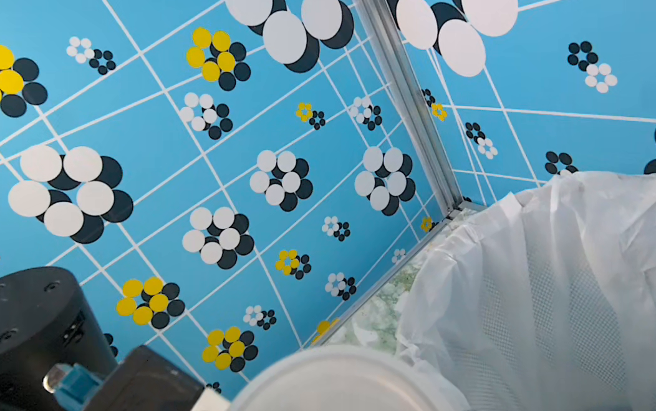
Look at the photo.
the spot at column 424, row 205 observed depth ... 89.9 centimeters
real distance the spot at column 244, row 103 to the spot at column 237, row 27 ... 10.8 centimeters
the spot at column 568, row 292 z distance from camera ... 37.4 centimeters
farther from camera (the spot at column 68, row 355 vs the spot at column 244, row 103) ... The spot at column 244, row 103
